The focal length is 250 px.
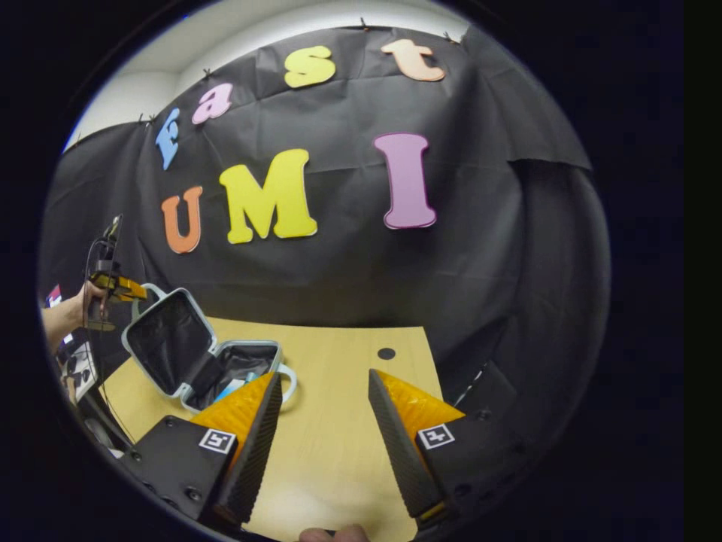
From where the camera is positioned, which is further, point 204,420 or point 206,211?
point 206,211

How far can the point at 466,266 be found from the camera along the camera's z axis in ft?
2.450

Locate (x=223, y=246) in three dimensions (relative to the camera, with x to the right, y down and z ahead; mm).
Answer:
(-486, -112, 789)

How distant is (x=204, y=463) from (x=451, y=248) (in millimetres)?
782

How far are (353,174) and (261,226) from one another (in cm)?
35.1

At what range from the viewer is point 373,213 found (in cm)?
71.0

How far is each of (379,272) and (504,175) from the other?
564 mm

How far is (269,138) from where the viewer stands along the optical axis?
65.3cm

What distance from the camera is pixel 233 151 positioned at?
671mm

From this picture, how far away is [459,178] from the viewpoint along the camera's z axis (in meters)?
0.662

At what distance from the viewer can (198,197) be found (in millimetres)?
713

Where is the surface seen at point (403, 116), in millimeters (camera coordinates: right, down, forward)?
(152, -532, 607)

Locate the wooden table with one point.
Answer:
[329, 452]

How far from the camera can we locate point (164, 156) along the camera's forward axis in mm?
602

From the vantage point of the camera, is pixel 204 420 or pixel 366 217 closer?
pixel 204 420

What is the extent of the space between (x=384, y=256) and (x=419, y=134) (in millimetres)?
444

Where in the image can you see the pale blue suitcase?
[203,354]

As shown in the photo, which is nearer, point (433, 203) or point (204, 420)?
point (204, 420)

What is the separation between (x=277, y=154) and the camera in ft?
2.188
